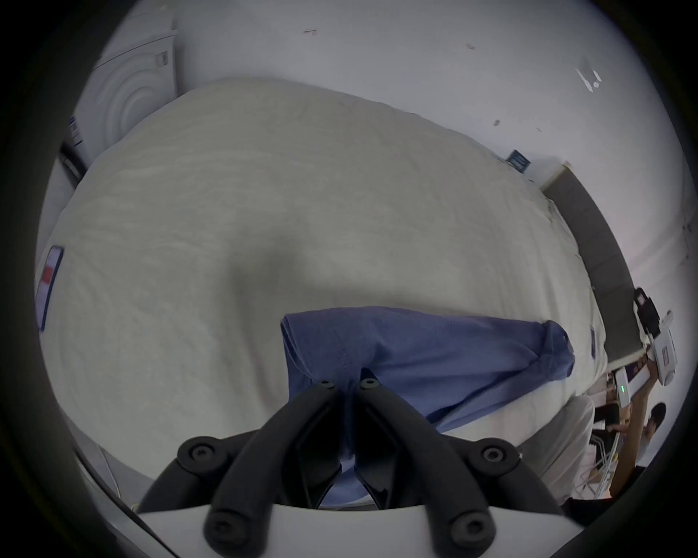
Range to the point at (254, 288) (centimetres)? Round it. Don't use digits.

Twenty-two centimetres.

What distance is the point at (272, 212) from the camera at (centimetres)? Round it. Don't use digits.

Twenty-six centimetres.

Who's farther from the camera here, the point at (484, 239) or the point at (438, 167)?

The point at (438, 167).

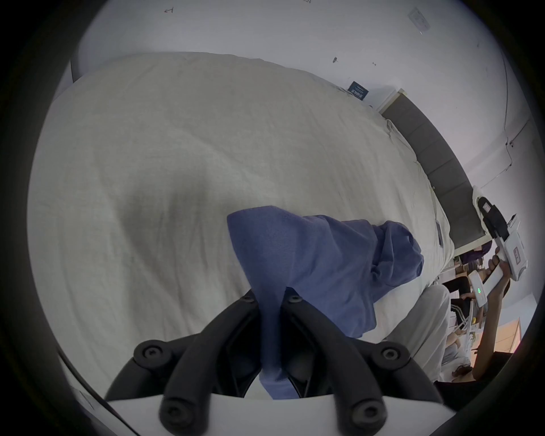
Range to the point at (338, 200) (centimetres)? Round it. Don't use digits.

Twenty-eight centimetres.

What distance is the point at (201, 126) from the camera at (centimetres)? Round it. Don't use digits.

Twenty-two centimetres.

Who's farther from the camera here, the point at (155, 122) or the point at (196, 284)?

The point at (155, 122).

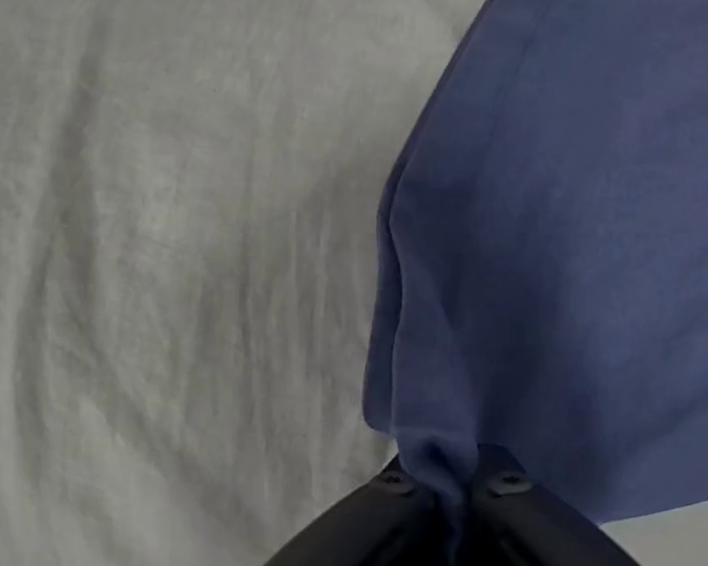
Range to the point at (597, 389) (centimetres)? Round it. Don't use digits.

Thirteen centimetres.

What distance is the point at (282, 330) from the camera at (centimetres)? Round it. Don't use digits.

Thirteen centimetres.

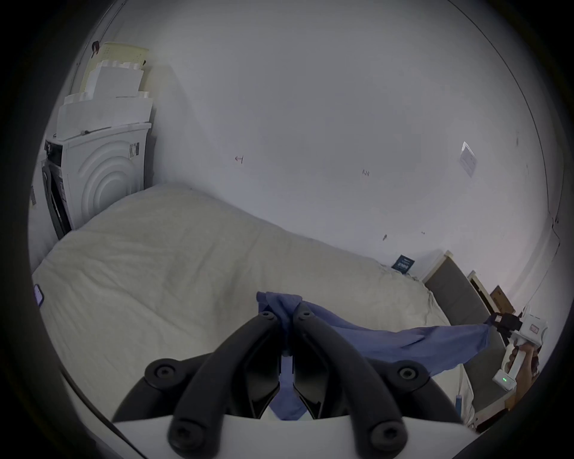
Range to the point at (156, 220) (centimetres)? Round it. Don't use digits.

Fifty-six centimetres.

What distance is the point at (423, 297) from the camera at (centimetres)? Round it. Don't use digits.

Eighty-two centimetres.

